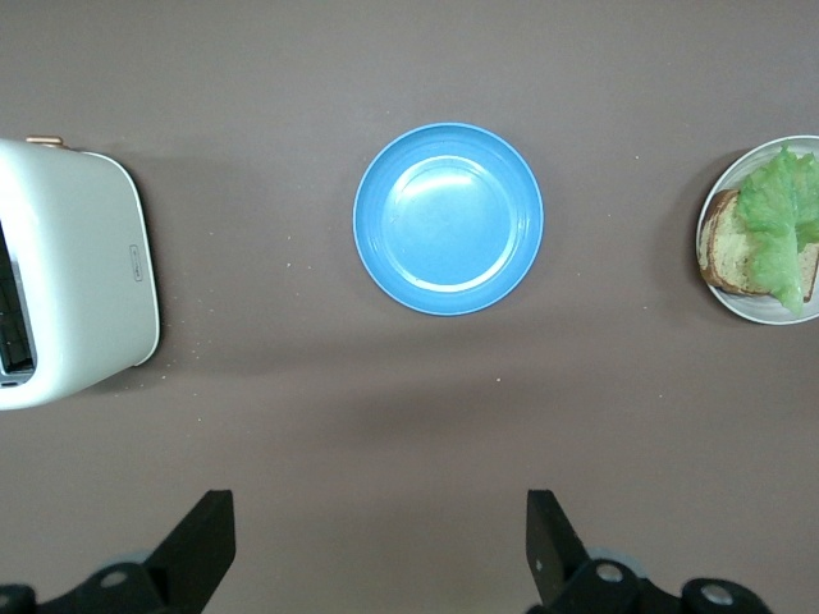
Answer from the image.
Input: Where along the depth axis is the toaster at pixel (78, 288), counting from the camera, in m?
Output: 0.417 m
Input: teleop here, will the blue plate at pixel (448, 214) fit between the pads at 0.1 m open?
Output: no
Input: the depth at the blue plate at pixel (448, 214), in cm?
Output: 53.1 cm
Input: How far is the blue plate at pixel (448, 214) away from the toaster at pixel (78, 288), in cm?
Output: 35.1 cm
